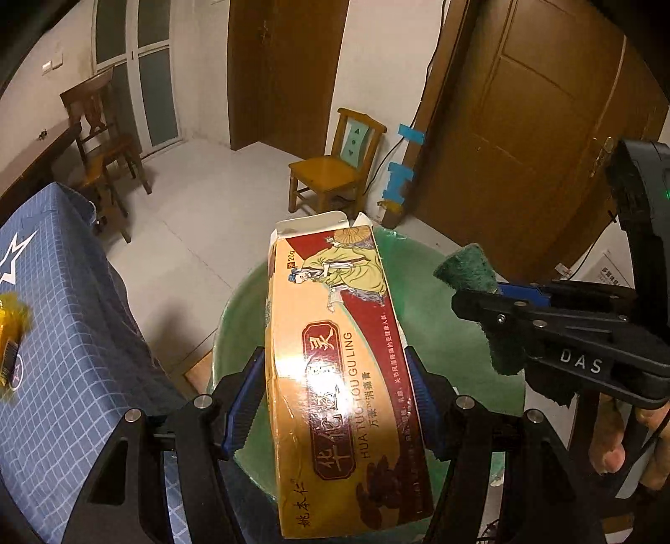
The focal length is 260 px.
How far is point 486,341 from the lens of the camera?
20.7 cm

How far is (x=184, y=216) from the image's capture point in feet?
3.81

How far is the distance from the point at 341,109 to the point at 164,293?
1089mm

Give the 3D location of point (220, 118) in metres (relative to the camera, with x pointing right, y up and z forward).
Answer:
(-0.856, 1.241, 1.481)

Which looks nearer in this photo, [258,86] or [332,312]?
[332,312]

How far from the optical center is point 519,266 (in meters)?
1.10

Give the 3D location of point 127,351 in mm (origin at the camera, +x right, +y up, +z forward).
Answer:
(-218, -70, 199)

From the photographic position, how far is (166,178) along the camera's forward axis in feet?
4.46

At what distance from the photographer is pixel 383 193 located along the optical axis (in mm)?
1121

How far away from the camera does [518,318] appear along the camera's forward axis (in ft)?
0.32

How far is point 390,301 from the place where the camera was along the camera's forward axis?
107 millimetres

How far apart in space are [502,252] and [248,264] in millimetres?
1244

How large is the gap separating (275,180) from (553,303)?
1515mm

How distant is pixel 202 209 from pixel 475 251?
54.49 inches

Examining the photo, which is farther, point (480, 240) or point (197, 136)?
point (197, 136)

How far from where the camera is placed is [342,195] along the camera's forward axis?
4.133 feet

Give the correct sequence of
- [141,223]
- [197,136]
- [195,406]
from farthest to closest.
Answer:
[197,136]
[141,223]
[195,406]

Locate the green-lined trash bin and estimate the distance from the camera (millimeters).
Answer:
(423, 268), 226 millimeters
